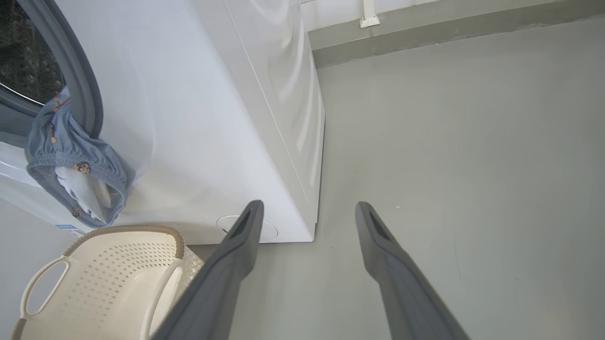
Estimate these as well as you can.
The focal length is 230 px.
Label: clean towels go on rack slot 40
1. Which sits in front relative to the camera, the basket at 108,278 or the clothes at 71,156? Answer in JSON.
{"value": "clothes"}
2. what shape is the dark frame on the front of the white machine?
Round, like a ring
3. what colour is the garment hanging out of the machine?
Denim blue
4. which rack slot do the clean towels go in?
Clean towels go in rack slot 40.
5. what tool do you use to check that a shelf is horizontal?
A spirit level
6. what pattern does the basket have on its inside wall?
It has rows of small holes.
